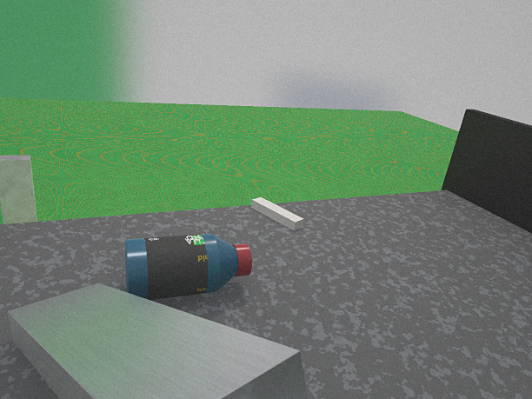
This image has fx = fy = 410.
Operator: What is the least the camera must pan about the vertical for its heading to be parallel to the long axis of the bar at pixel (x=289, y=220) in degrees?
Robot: 49
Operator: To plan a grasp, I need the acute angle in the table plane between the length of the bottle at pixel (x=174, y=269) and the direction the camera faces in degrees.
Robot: 67
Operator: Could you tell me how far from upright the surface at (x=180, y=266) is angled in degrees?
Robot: 33
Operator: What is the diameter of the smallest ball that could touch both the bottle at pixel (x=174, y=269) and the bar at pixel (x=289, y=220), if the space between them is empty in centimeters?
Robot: 12.4
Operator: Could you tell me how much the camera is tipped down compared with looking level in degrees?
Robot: 24
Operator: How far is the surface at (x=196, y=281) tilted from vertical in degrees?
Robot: 1
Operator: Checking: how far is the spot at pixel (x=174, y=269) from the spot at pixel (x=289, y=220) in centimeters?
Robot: 20.8
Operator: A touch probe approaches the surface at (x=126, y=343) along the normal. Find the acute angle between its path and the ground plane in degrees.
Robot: 65
